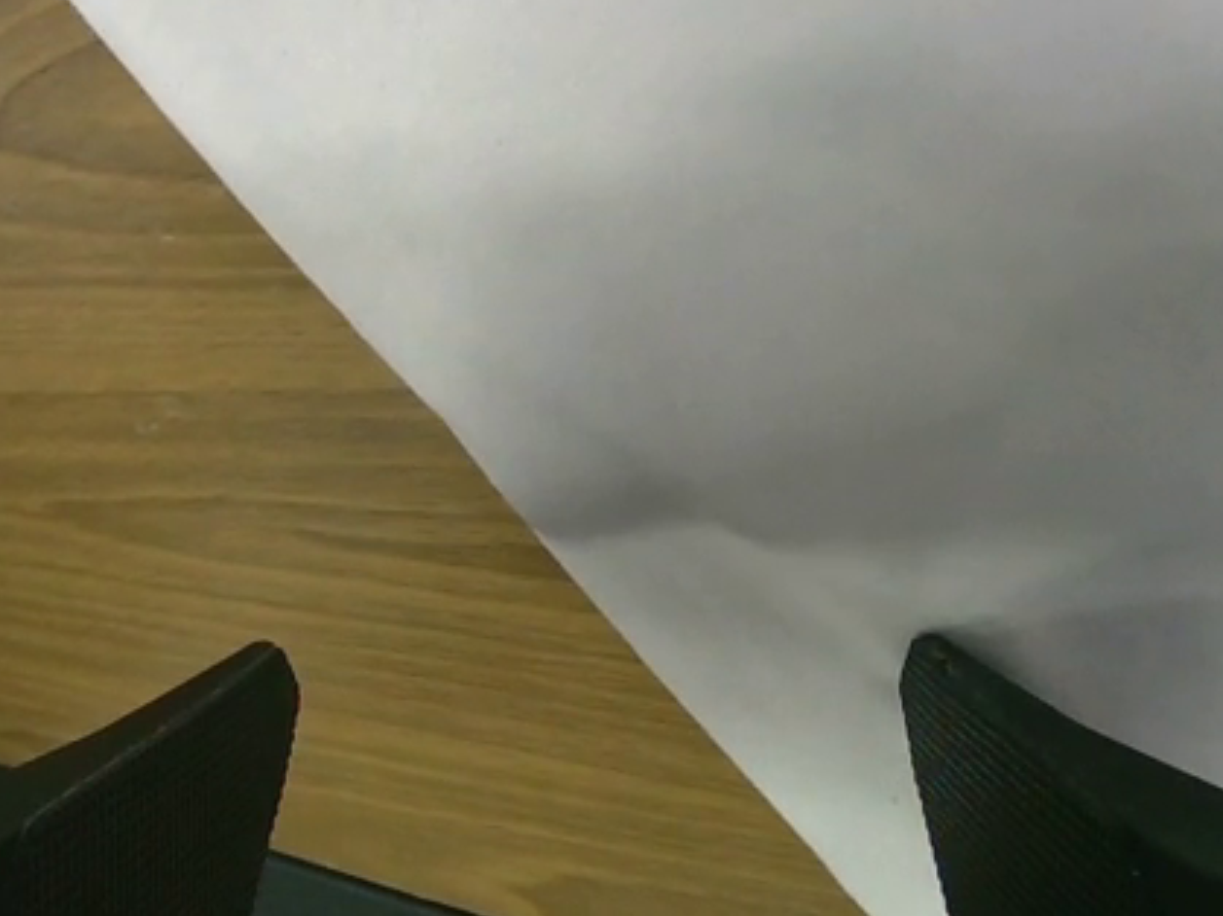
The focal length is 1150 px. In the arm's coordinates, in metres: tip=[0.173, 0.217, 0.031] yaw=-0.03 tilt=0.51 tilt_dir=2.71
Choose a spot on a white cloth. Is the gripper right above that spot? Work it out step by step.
White cloth: pixel (1002, 229)
Spot straight below the gripper: (660, 572)
Offset right in the image ≈ 0.038 m
Offset up in the image ≈ 0.061 m
Image right, in the arm's axes = (cos(yaw), sin(yaw)) = (cos(-0.03), sin(-0.03)) = (1.000, -0.030)
Image up, in the arm's axes = (-sin(yaw), cos(yaw)) = (0.030, 1.000)
Move = offset right × image right + offset up × image up = 0.038 × (1.000, -0.030) + 0.061 × (0.030, 1.000) = (0.040, 0.060) m
New position = tip + move = (0.173, 0.217) + (0.040, 0.060) = (0.213, 0.277) m
Length of the move = √(0.040² + 0.060²) = 0.072 m
Lined up (within 0.02 m)? 0.072 ≥ 0.02, so no
